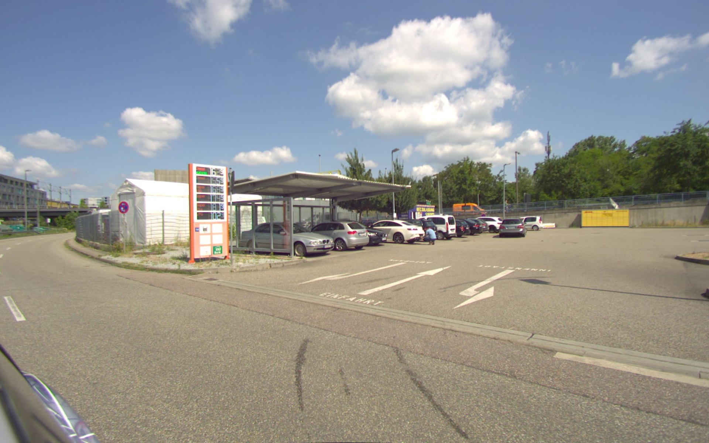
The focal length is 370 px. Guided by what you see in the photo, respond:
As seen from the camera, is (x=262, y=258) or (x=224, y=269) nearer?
(x=224, y=269)

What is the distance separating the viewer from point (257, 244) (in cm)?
1658

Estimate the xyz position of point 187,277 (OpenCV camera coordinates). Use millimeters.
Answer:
(-5087, 1731, 11579)

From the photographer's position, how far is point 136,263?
49.2ft

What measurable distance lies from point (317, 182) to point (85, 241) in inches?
865

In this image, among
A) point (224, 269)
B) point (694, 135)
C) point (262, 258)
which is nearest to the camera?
point (224, 269)

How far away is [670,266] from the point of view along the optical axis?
993cm

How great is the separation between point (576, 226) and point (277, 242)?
41116 millimetres

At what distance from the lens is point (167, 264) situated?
13741 millimetres

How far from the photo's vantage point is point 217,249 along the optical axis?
14131mm

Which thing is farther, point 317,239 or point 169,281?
point 317,239

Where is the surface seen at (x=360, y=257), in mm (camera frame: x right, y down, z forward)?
(462, 1496, 15366)

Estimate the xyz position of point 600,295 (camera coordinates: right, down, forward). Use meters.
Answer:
(4.73, 1.38, 6.92)

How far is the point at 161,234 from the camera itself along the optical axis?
20913mm

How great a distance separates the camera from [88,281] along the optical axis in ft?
34.6

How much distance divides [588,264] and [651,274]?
6.72ft

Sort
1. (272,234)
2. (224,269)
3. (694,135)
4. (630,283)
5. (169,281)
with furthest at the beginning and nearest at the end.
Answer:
(694,135)
(272,234)
(224,269)
(169,281)
(630,283)

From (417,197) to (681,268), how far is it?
2549 centimetres

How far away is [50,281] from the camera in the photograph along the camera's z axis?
10.6 metres

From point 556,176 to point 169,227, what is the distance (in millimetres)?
44599

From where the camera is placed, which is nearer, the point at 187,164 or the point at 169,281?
the point at 169,281

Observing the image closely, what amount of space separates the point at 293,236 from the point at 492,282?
26.7 feet

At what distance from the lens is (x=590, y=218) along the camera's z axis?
140 ft
